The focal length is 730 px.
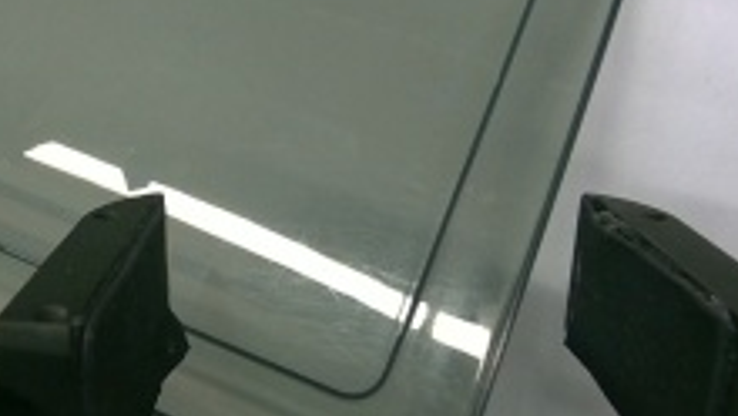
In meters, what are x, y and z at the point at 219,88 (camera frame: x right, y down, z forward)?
(-0.029, -0.023, 0.140)

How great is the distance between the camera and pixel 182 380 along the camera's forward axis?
0.423 ft

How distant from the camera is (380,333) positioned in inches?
5.05

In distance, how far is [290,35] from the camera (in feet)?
0.47

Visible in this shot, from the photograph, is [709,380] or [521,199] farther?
[521,199]

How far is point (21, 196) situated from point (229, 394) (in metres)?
0.06

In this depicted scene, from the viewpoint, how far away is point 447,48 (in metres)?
0.14

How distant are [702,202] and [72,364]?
0.352ft

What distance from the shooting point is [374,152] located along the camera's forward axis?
0.444ft

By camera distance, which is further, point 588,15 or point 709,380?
point 588,15

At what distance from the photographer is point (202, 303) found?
131 millimetres

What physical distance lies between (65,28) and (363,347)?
0.294 feet

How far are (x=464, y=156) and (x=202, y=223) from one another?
5.0 centimetres

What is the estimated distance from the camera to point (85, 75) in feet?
0.47

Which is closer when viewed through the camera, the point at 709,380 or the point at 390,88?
the point at 709,380

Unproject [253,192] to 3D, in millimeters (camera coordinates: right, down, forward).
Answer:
(-22, -3, 135)

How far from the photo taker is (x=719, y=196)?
0.423 ft

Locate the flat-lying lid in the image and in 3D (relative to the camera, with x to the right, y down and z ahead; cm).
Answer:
[155,85], at (-4.2, -2.4, 14.2)
